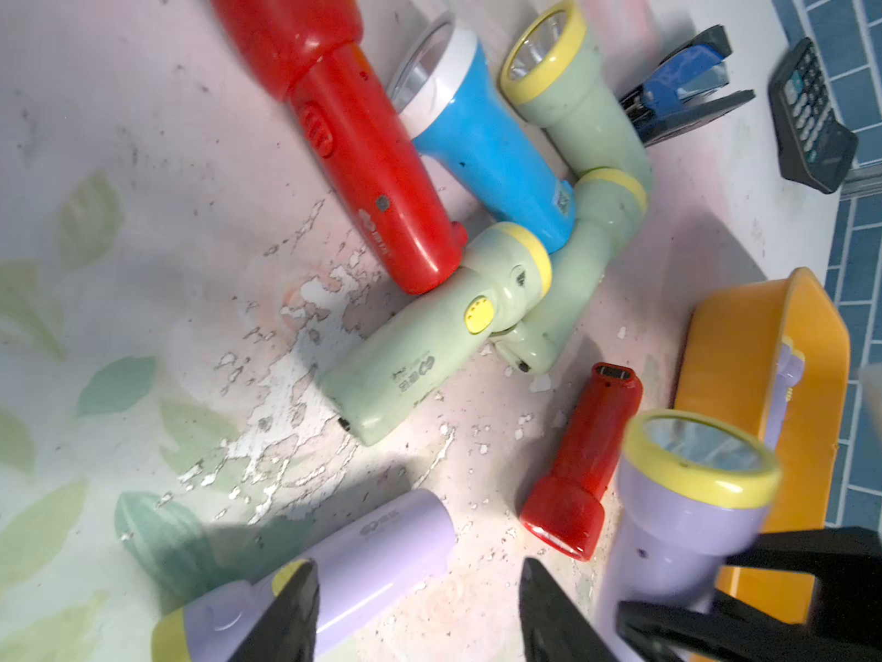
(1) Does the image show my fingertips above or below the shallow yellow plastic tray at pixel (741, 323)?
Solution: Below
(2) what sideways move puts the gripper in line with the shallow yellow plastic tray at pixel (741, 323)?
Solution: Right: 26.6 centimetres
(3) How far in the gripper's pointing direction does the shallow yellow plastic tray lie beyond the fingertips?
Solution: Around 22.0 centimetres
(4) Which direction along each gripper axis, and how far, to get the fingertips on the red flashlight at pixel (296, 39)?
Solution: Left: 4.0 centimetres, up: 11.9 centimetres, forward: 9.1 centimetres
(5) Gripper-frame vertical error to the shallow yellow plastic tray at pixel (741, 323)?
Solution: Down: 2.9 centimetres
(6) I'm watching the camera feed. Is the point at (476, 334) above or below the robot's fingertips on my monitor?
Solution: Above
